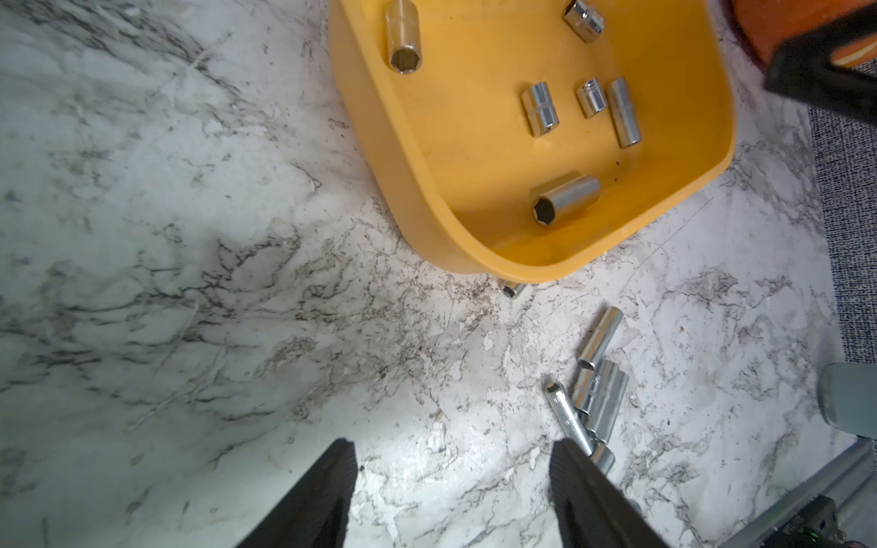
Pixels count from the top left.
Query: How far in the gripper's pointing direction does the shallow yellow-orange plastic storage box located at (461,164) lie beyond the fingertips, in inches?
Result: 4.7 inches forward.
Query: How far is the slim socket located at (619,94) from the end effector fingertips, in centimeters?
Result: I estimate 25.5 centimeters.
